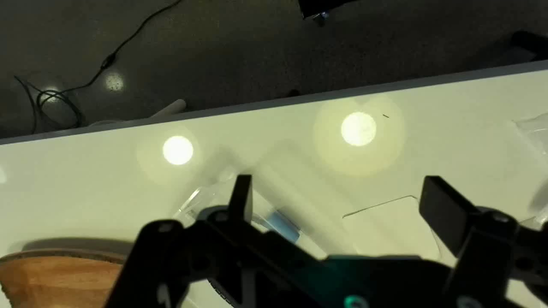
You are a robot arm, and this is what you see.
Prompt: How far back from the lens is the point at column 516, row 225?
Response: 11.3 centimeters

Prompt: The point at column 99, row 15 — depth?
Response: 141.0 centimeters

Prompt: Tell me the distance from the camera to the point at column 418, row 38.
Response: 114.0 centimeters

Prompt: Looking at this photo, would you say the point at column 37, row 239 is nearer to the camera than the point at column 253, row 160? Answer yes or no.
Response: no

